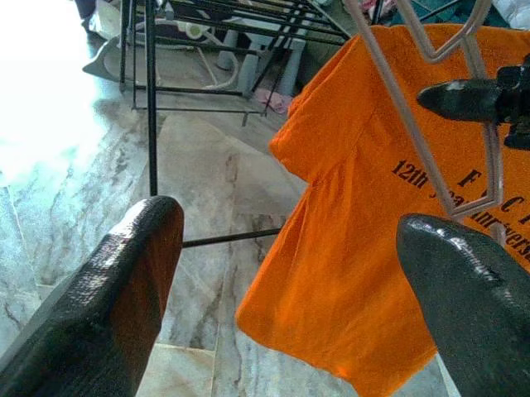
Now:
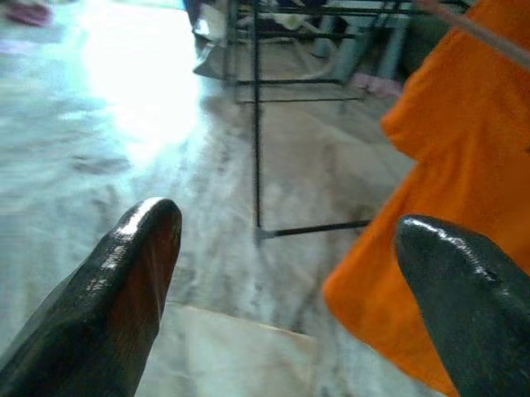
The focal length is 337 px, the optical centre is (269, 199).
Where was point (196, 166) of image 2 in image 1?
[87, 174]
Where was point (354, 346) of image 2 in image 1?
[254, 355]
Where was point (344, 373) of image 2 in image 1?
[245, 384]
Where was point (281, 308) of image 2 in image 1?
[180, 324]
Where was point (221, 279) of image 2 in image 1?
hidden
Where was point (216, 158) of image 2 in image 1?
[110, 166]
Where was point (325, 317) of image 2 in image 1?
[225, 329]
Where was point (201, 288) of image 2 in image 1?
hidden
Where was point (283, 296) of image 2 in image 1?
[182, 311]
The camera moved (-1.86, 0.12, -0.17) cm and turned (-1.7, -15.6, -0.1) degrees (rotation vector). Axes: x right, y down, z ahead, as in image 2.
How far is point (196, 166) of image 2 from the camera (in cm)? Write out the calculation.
In image 1: (87, 174)
Lens distortion: small
With the camera's turn undone = (87, 174) rotated by (1.7, 15.6, 0.1) degrees = (192, 167)
Parallax in x = 192 - 196 = -4 px, too small to triangulate
Depth by eye ≈ 111.2 cm
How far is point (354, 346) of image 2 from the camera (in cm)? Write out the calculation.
In image 1: (254, 355)
Lens distortion: small
With the camera's turn undone = (254, 355) rotated by (1.7, 15.6, 0.1) degrees = (346, 347)
Parallax in x = 346 - 354 = -8 px, too small to triangulate
Depth by eye ≈ 78.7 cm
